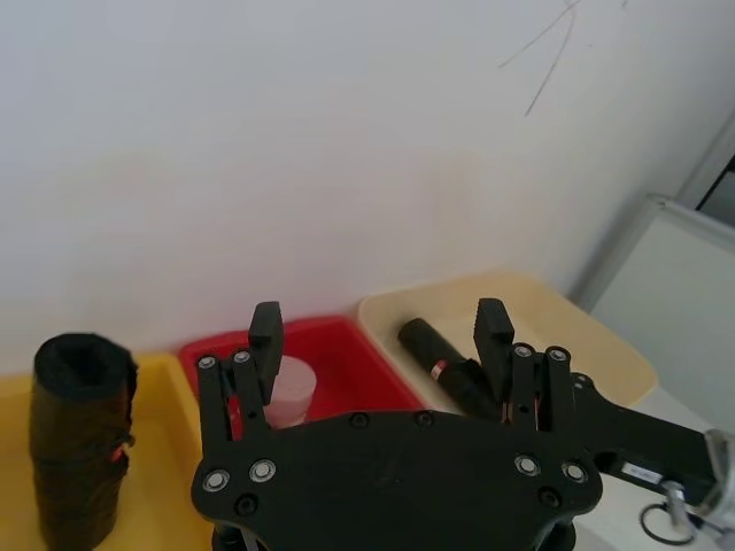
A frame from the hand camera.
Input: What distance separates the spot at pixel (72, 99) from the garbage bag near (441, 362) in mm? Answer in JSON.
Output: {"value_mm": 457}
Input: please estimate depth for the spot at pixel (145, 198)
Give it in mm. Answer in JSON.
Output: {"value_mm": 300}
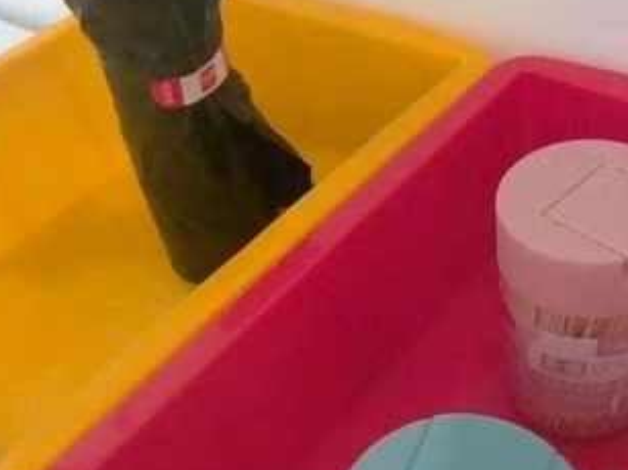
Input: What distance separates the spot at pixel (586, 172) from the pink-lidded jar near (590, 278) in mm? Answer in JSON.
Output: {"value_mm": 34}
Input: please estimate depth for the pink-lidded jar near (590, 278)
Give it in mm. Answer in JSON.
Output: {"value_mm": 191}
